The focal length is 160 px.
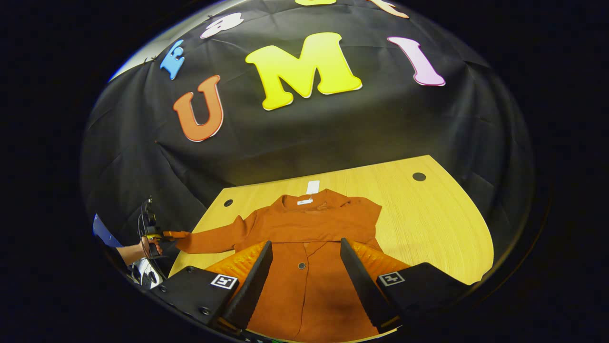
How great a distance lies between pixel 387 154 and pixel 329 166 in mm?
265

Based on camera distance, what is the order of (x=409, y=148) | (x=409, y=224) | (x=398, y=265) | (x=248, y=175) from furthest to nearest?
(x=248, y=175)
(x=409, y=148)
(x=409, y=224)
(x=398, y=265)

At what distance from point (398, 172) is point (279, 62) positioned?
67.4cm

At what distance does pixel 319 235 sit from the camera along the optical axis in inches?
15.71

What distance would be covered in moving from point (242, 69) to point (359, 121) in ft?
1.665

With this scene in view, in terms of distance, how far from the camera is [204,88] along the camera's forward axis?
0.450 m

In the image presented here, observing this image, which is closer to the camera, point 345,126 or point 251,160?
point 345,126

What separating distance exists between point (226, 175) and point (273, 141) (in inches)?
13.59

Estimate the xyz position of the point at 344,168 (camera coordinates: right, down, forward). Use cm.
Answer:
(17.2, -3.4, 65.4)

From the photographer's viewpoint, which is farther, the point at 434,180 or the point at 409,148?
the point at 409,148

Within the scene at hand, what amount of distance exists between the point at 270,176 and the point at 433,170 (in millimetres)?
756

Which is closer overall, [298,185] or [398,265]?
[398,265]

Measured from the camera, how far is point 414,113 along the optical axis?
0.440 m

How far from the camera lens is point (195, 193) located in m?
0.754

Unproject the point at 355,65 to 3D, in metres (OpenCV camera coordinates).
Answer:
(0.171, -0.422, 0.371)

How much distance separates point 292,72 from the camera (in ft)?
1.363

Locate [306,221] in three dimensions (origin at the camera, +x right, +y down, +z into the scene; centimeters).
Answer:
(0.5, 16.5, 45.8)

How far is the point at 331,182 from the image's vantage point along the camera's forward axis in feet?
2.040

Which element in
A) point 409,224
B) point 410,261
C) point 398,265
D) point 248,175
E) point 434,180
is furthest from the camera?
point 248,175

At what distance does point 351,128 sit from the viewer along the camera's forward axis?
20.59 inches

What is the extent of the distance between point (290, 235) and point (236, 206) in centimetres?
35.2

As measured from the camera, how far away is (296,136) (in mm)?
567

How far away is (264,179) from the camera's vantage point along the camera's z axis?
0.739 m
